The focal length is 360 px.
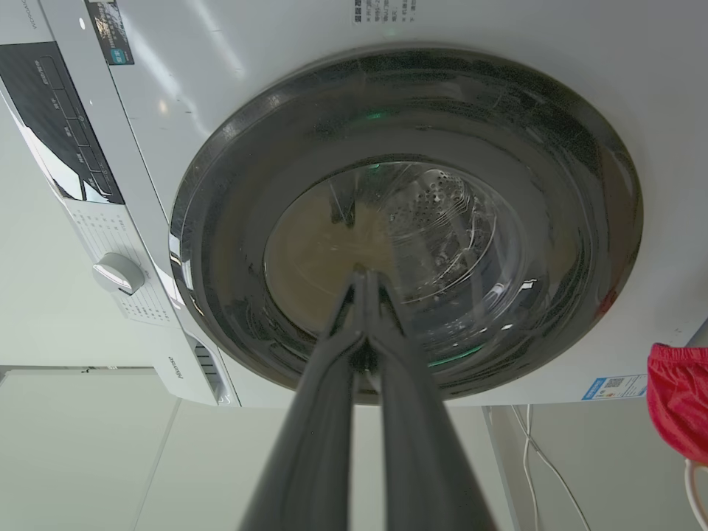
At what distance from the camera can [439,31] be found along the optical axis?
285mm

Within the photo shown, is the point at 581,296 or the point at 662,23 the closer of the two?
the point at 662,23

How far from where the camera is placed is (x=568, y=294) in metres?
0.410

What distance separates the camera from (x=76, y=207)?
41.9cm

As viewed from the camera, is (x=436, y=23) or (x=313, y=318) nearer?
(x=436, y=23)

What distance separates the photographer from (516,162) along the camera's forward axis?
314mm

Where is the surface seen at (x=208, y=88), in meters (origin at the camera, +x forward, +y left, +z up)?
(0.319, 0.128, 0.156)

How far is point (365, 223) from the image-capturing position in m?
0.436

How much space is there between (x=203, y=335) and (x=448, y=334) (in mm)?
346

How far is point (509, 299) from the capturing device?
0.452m

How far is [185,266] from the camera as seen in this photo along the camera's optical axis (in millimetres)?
382

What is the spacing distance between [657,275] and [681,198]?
0.109 metres

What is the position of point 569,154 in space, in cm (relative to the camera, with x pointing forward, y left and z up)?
(30.0, -18.2, 9.4)

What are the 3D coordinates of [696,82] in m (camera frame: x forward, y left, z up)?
(0.310, -0.312, 0.167)

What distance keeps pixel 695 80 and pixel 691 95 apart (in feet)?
0.045

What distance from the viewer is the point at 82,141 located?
36.9 centimetres

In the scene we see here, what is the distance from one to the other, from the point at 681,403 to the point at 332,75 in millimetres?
490

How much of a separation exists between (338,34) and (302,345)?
1.197 feet

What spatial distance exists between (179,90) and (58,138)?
0.158 metres

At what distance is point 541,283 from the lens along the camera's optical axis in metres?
0.414

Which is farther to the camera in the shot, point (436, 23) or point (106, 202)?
point (106, 202)
